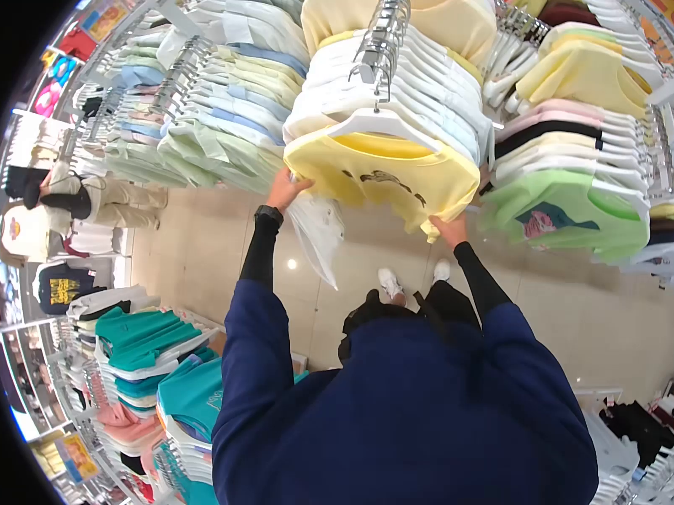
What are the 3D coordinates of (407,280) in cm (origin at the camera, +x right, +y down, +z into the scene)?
(40.0, 16.2, 142.6)

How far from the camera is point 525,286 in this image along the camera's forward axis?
123.7cm

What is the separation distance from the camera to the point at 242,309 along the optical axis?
0.408 metres

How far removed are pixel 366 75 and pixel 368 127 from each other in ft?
0.377

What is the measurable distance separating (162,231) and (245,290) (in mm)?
2264

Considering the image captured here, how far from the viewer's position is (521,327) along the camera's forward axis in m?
0.353

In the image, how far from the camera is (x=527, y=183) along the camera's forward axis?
16.34 inches

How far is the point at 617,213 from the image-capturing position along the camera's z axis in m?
0.318

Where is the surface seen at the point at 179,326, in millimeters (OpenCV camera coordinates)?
(-856, 371, 1145)

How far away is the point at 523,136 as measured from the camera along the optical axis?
0.436 metres

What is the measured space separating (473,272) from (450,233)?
0.099 meters

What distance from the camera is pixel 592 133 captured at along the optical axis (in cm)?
27.8

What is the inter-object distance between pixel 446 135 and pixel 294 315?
4.842 ft

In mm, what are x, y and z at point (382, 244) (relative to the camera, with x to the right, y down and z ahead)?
(268, -48, 1501)

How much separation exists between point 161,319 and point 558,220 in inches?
68.94

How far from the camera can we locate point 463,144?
40.3 centimetres

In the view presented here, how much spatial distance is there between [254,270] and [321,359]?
128.5cm

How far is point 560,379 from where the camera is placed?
214 mm
